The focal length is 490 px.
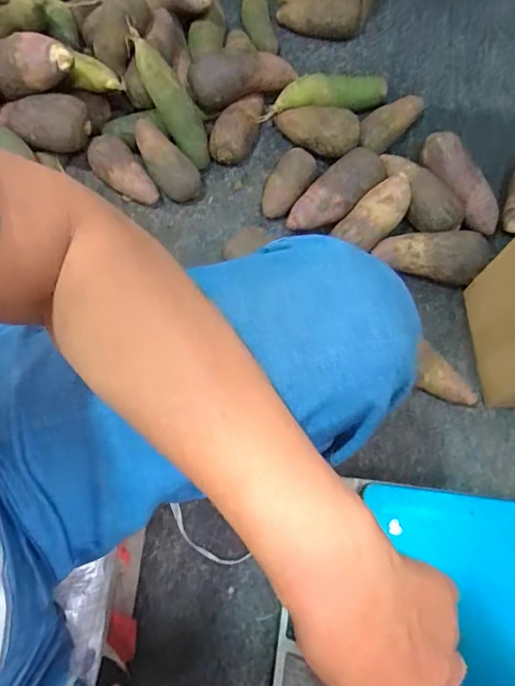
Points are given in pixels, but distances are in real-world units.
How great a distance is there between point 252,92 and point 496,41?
19.51 inches

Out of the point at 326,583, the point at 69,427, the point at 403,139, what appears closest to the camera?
the point at 326,583

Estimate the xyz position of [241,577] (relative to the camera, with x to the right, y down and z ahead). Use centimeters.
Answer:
(-2.0, 30.3, 64.0)

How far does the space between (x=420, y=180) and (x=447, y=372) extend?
30.4 centimetres

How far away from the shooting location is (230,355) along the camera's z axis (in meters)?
0.23

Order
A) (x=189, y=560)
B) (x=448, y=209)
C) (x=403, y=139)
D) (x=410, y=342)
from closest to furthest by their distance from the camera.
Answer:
(x=410, y=342) < (x=189, y=560) < (x=448, y=209) < (x=403, y=139)

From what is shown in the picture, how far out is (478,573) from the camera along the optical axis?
55.8cm

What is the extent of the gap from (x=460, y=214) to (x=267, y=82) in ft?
1.24

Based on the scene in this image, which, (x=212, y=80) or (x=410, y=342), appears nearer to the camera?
(x=410, y=342)

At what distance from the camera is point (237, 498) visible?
0.686 ft

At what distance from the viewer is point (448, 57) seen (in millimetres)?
924

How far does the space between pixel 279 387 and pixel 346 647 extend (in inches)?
4.55

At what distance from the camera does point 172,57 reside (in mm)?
836

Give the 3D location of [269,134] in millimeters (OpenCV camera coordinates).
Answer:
(21, -359, 849)

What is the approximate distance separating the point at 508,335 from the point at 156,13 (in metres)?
0.71

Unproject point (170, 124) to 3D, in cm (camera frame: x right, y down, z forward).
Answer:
(-13.7, -34.5, 77.8)

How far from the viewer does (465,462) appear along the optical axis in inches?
27.18

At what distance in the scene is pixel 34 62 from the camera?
2.268 feet

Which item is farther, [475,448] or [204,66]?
[204,66]

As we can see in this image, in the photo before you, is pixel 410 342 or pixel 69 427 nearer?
pixel 410 342

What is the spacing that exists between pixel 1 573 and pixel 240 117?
0.72 meters

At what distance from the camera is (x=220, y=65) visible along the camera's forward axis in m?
0.80

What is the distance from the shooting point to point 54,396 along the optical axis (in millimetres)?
307
